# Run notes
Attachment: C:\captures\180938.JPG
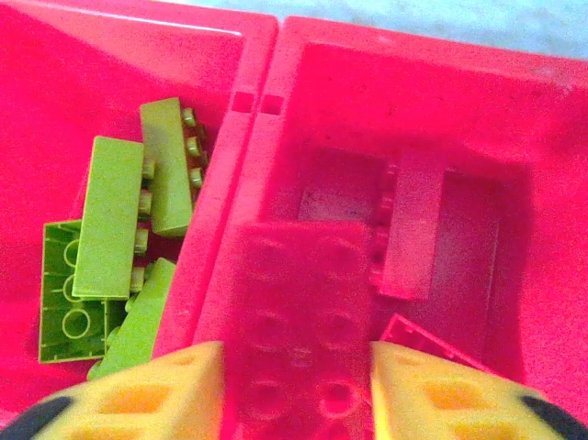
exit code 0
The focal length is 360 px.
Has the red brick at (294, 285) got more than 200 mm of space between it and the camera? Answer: No.
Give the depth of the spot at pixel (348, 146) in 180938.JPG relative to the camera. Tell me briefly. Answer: Looks like 180 mm.
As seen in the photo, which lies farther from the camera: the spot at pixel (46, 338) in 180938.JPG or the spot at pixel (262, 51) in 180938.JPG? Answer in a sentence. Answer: The spot at pixel (46, 338) in 180938.JPG is further.
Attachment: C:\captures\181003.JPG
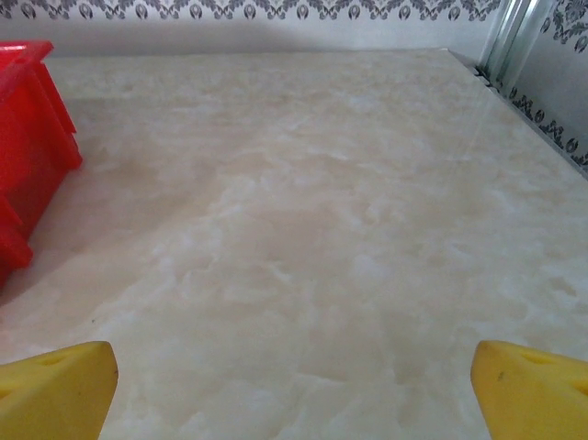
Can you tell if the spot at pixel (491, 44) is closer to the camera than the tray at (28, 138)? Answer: No.
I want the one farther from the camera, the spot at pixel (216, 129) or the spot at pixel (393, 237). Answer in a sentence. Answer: That would be the spot at pixel (216, 129).
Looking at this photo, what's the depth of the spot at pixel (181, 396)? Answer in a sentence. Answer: It's roughly 155 mm from the lens.
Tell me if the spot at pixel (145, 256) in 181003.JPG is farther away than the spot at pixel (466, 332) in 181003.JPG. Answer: Yes.
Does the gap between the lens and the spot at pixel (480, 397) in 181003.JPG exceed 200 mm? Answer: No.
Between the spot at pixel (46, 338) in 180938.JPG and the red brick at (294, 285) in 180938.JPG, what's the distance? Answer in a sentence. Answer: It comes to 138 mm.
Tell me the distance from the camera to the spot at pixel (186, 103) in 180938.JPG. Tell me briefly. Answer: 176 mm.
